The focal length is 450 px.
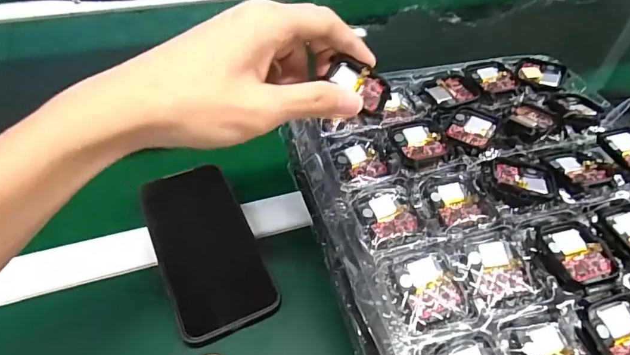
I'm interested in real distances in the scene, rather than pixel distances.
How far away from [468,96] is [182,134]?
24.3 centimetres

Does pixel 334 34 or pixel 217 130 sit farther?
pixel 334 34

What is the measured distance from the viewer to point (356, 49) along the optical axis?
29.2 centimetres

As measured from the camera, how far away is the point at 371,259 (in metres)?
0.278

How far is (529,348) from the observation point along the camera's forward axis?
0.811 feet

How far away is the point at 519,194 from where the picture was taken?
0.967 ft

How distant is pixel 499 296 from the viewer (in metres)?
0.263

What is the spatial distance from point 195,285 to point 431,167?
204mm

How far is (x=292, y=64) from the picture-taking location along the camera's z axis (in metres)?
0.307

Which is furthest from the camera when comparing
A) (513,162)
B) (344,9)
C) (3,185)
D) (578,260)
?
(344,9)

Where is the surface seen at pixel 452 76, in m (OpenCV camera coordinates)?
(0.121, -0.089, 0.385)

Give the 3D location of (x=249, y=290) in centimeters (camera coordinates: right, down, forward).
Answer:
(-5.2, 9.0, 36.1)

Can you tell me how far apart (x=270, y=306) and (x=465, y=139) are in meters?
0.199

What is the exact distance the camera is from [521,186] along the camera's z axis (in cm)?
30.1

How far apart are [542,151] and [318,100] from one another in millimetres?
190

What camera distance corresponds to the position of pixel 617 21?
1.228 metres

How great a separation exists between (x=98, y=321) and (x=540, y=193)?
34.6 cm

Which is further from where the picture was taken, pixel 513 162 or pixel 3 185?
pixel 513 162

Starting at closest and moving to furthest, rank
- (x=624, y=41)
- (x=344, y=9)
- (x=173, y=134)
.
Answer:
(x=173, y=134)
(x=344, y=9)
(x=624, y=41)

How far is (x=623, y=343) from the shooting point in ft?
0.797

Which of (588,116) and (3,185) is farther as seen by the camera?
(588,116)

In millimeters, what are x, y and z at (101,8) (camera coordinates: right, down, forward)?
(-314, -250, 667)

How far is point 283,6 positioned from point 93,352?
30.0 centimetres
